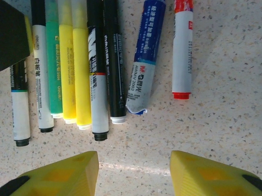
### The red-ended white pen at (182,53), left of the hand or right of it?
Right

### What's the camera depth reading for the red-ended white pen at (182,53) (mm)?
Around 127 mm

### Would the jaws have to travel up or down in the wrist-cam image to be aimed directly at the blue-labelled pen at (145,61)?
Up

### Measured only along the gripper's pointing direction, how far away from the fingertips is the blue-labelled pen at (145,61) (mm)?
Around 63 mm

